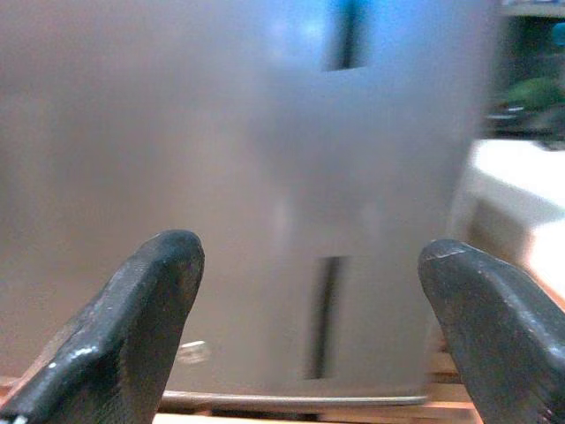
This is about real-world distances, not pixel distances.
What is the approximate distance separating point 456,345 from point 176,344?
65 millimetres

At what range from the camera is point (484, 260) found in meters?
0.078

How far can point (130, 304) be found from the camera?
6.2cm

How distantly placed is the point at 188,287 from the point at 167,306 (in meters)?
0.014

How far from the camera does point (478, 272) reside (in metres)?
0.076

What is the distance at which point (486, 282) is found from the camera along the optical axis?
0.237 ft

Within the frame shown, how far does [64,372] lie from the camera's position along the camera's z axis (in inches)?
2.06

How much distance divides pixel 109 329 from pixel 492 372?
0.070m

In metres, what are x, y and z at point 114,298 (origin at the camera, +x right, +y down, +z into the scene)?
(-0.031, 0.016, 0.064)

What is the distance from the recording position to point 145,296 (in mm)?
65

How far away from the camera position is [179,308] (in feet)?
0.264

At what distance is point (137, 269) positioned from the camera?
0.235ft

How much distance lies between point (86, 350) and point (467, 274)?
75mm

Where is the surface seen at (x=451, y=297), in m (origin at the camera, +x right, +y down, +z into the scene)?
(0.039, 0.020, 0.085)

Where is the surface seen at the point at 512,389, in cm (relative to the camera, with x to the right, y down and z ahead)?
(4.0, 3.2, 6.3)

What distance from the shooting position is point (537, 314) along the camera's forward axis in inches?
2.43
